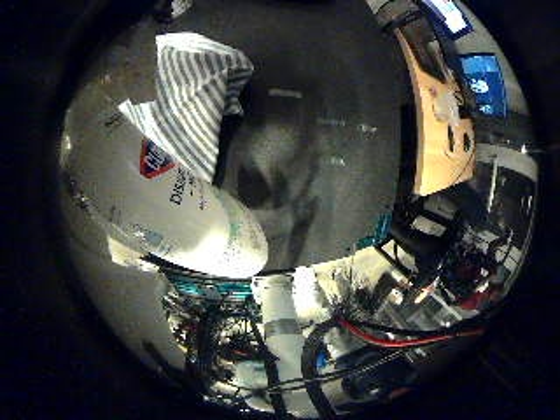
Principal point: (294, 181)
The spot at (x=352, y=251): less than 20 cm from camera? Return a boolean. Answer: False
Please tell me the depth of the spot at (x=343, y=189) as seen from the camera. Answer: Maybe 22.7 cm.
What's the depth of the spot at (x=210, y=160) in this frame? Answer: 15.5 cm.
